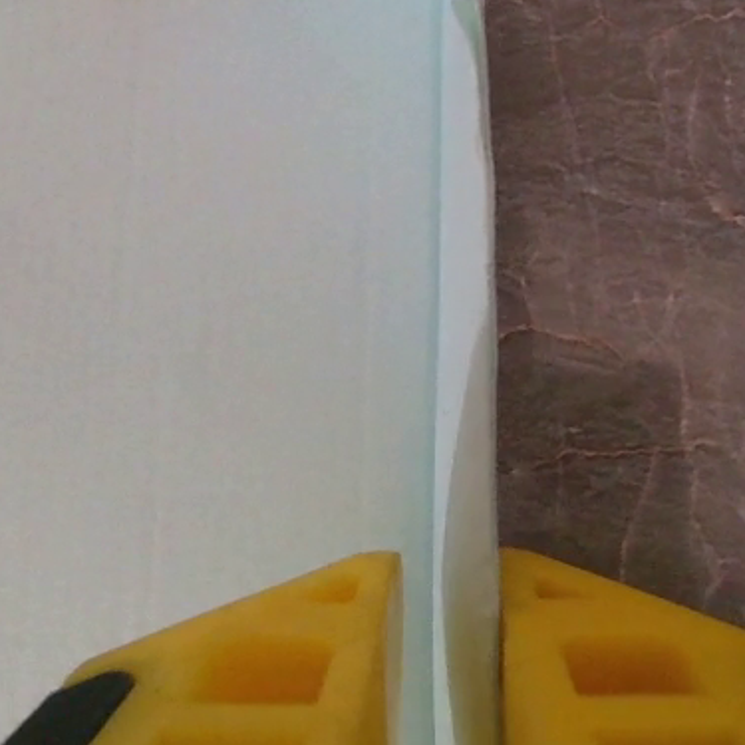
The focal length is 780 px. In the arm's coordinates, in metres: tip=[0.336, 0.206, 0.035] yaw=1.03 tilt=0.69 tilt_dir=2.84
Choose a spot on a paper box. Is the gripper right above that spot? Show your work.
Paper box: pixel (146, 199)
Where the gripper would land: (446, 585)
Gap right in the image ≈ -0.053 m
Gap up in the image ≈ 0.057 m
Image right, in the arm's axes = (cos(yaw), sin(yaw)) = (cos(1.03), sin(1.03)) = (0.515, 0.857)
Image up, in the arm's axes = (-sin(yaw), cos(yaw)) = (-0.857, 0.515)
Move = gap right × image right + gap up × image up = -0.053 × (0.515, 0.857) + 0.057 × (-0.857, 0.515) = (-0.076, -0.016) m
New position = tip + move = (0.336, 0.206) + (-0.076, -0.016) = (0.260, 0.190) m
Length of the move = √((-0.076)² + (-0.016)²) = 0.078 m
Lined up (within 0.02 m)? 0.078 ≥ 0.02, so no
